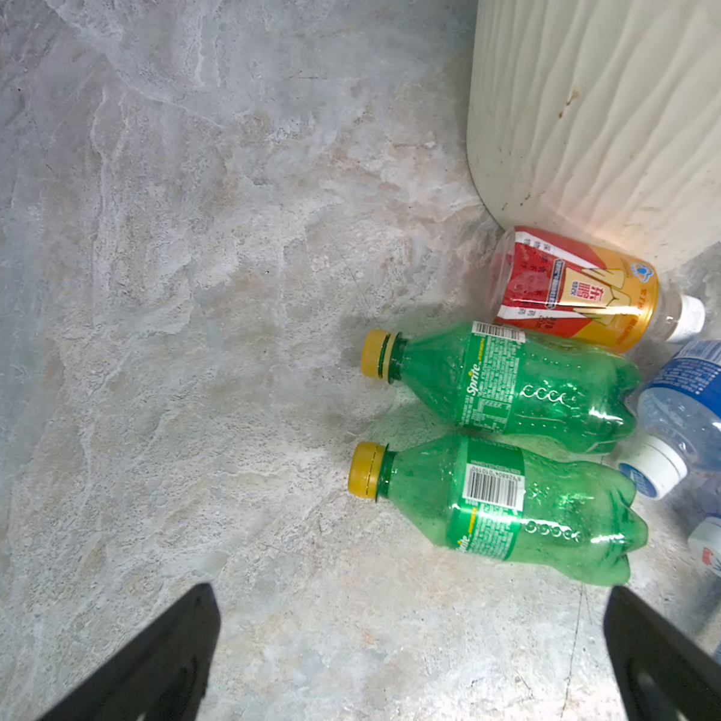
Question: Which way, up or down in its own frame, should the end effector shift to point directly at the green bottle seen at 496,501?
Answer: down

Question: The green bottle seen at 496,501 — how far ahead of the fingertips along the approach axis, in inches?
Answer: 3.8

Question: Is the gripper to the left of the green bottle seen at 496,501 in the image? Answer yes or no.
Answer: yes

